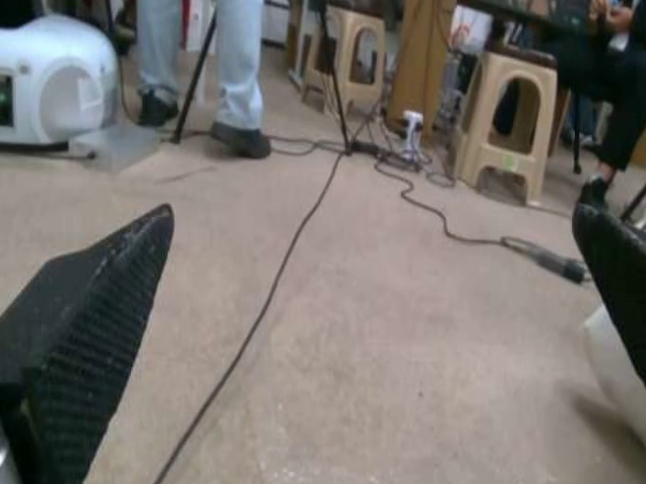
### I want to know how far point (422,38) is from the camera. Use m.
~2.05 meters

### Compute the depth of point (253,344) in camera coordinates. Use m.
~0.77 meters

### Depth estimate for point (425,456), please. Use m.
~0.67 meters

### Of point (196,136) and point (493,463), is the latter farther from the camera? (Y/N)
N

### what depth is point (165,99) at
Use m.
~1.49 meters

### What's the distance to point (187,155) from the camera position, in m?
~1.35 meters

